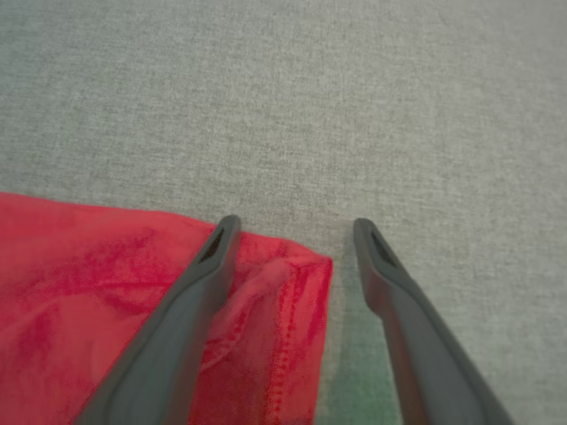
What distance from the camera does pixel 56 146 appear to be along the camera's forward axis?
4.43 inches

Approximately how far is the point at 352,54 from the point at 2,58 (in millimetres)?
157

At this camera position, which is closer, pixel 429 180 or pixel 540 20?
pixel 429 180

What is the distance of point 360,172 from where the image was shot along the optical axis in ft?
0.380

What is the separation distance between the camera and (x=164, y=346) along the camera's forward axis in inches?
2.50

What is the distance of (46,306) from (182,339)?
0.056m

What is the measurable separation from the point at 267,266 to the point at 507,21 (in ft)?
0.644

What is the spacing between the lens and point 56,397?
84 millimetres

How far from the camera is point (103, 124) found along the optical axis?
0.382 ft

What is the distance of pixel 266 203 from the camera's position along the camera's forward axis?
0.109 m

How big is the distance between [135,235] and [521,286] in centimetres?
14.3

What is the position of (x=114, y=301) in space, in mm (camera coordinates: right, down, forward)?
(-53, 28, 94)

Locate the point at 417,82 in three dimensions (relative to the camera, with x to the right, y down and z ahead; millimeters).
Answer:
(64, -62, 133)

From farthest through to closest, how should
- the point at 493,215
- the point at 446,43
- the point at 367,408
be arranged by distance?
the point at 446,43 → the point at 493,215 → the point at 367,408

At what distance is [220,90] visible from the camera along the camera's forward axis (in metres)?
0.125

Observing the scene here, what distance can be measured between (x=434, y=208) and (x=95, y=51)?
0.161 metres

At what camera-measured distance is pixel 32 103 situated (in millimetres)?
119

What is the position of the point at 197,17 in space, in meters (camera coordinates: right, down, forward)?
(-0.041, -0.094, 0.139)

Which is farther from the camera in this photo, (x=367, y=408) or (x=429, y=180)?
(x=429, y=180)

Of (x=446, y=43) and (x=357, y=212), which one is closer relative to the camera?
(x=357, y=212)

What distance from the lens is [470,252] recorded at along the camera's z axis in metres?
0.109

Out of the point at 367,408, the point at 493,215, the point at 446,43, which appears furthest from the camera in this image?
the point at 446,43

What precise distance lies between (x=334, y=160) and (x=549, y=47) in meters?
0.155
